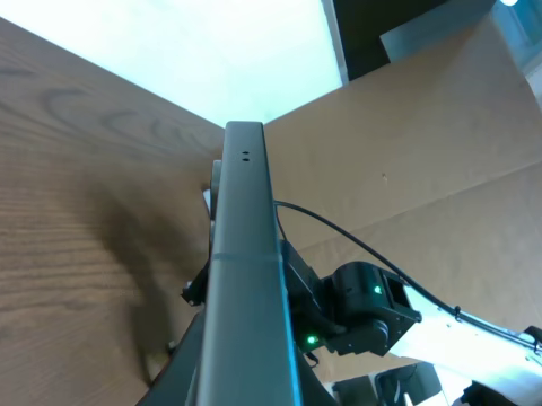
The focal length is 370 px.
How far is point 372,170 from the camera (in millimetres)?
1075

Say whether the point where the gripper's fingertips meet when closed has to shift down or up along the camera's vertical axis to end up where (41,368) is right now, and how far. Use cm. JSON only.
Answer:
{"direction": "down", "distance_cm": 10.9}

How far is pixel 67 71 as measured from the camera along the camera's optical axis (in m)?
0.495

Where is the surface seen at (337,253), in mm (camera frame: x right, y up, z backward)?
(193, -148, -1093)

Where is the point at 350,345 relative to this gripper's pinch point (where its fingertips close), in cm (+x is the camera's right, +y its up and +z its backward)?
(8.0, -9.8, -24.6)

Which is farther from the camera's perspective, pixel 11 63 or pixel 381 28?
pixel 381 28

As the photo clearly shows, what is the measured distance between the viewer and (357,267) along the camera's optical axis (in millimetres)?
363

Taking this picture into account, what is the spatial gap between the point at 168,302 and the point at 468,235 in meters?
0.822

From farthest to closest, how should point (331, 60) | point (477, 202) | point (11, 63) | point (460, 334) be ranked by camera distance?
point (477, 202) → point (331, 60) → point (11, 63) → point (460, 334)

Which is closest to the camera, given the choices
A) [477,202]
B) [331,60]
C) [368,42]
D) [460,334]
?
[460,334]

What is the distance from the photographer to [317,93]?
1104 millimetres

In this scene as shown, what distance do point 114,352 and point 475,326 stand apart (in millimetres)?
367

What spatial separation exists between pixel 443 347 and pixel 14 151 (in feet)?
1.543

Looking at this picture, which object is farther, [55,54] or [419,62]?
[419,62]

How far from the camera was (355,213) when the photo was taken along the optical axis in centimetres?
108.5

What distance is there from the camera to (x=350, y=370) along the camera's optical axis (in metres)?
1.018

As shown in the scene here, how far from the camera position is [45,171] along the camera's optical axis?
0.390 meters

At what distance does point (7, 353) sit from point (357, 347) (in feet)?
0.981

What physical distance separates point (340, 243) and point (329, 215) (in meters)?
0.086

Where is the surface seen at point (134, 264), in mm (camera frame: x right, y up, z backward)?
(-180, -81, -473)

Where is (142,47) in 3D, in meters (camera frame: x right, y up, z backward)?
(-0.210, 0.254, -0.586)

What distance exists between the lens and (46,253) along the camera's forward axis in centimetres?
35.1

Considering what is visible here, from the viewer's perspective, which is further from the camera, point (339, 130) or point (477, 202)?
point (339, 130)

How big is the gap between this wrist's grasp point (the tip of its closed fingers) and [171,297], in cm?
46.0

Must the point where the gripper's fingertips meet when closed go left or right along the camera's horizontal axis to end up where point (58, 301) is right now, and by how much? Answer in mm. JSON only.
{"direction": "left", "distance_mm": 201}

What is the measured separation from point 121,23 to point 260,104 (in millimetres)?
537

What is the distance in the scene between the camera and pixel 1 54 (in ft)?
1.293
